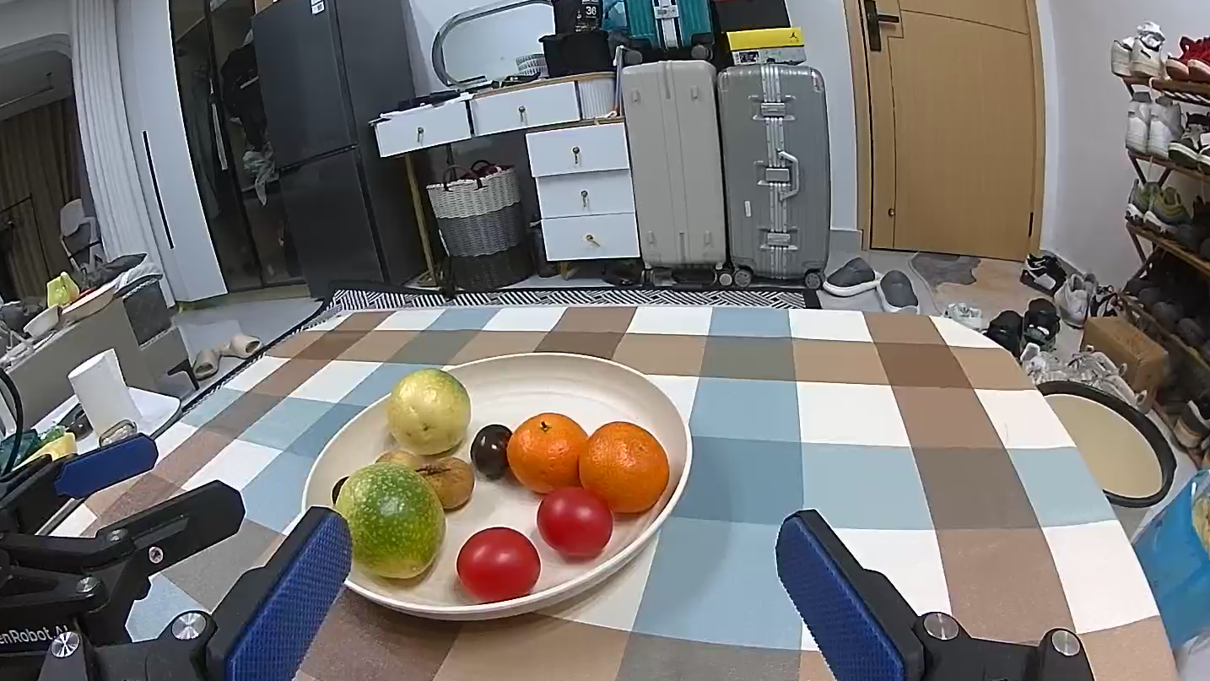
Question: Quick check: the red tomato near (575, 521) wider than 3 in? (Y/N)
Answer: N

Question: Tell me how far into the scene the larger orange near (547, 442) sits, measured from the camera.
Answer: 9.3 in

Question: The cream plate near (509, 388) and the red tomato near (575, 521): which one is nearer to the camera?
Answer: The red tomato

